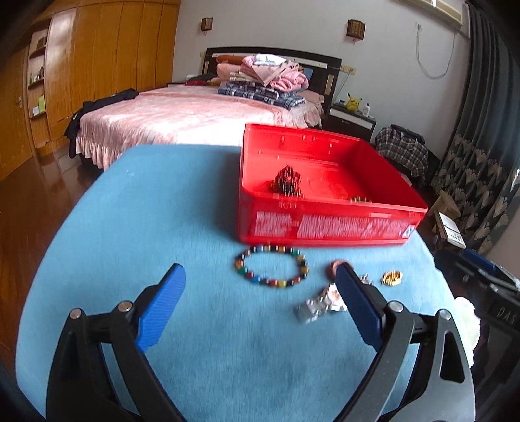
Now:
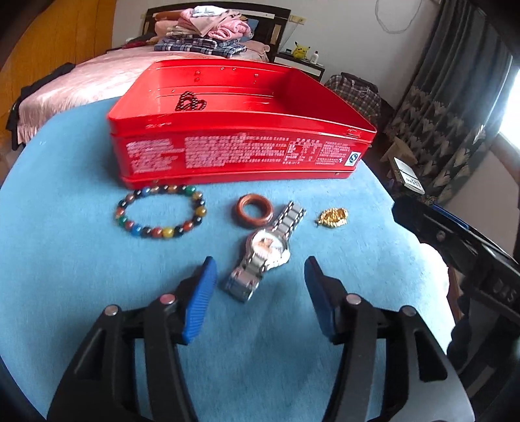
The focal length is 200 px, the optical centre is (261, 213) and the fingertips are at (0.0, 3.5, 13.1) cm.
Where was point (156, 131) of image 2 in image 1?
[284, 210]
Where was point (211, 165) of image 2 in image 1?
[314, 237]
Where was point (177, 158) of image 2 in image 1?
[292, 230]
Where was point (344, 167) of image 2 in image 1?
[402, 238]
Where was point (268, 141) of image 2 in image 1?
[356, 222]
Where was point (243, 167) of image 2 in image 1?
[334, 238]
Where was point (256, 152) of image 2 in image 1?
[345, 229]
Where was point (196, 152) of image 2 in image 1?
[306, 226]
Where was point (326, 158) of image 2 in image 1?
[390, 232]
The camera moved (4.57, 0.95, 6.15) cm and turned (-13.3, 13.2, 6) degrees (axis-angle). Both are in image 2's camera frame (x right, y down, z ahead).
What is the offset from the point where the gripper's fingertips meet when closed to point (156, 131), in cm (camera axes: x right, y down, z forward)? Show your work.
In image 1: (284, 210)
Lens distortion: too large to triangulate
Depth by eye ~ 11.1 cm
Right of the camera ~ -6.9 cm
Down from the camera ~ -5.4 cm
Offset = (right, down, depth) - fingertips = (-6.9, -5.4, 11.1) - (0.0, 3.5, 13.1) = (-6.9, -8.9, -2.0) cm
Between the fingers? no
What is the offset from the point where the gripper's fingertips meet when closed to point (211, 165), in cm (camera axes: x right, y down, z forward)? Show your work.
In image 1: (314, 237)
Lens distortion: too large to triangulate
Depth by eye ~ 15.0 cm
Right of the camera ~ -3.9 cm
Down from the camera ~ -3.7 cm
Offset = (right, down, depth) - fingertips = (-3.9, -3.7, 15.0) - (0.0, 3.5, 13.1) = (-3.9, -7.2, 1.9) cm
Between the fingers? no
